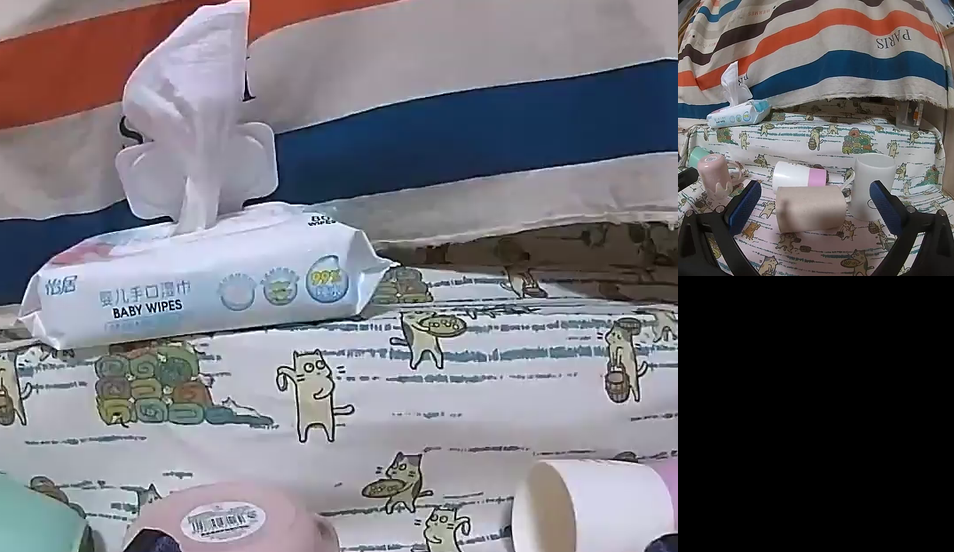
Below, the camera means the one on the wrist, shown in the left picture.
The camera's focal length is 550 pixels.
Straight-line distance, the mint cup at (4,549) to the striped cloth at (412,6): 42.4 centimeters.
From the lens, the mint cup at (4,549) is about 23.7 centimeters away.
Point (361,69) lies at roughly 36.4 centimeters from the camera.
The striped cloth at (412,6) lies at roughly 34.9 centimeters from the camera.
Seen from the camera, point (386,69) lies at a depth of 36.1 centimeters.
